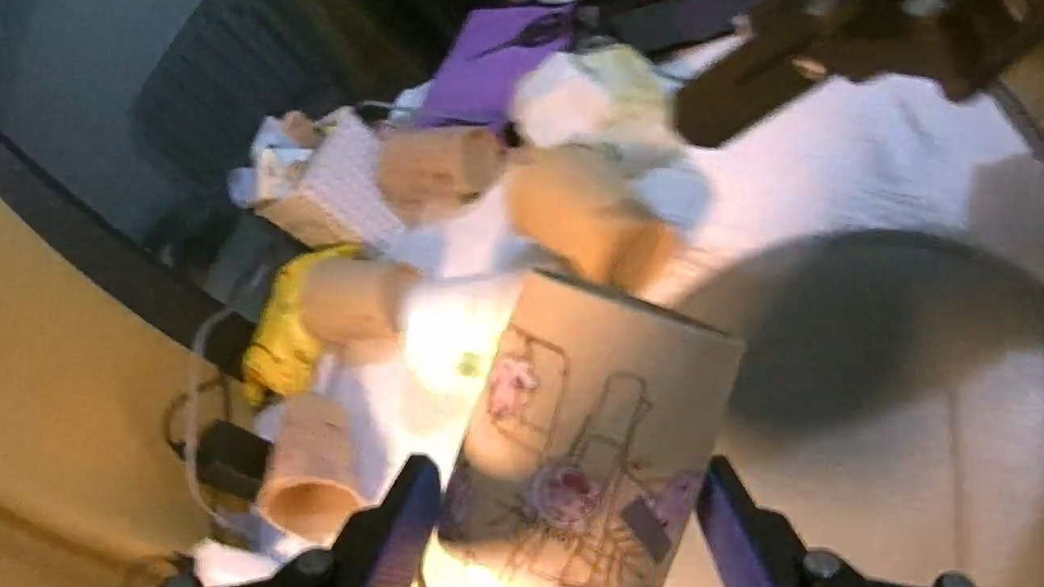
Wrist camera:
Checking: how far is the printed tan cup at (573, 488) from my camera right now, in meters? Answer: 0.094 m
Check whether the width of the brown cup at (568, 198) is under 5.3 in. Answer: Yep
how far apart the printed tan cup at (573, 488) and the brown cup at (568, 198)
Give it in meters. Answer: 0.194 m
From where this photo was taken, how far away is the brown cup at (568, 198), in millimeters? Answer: 255 mm
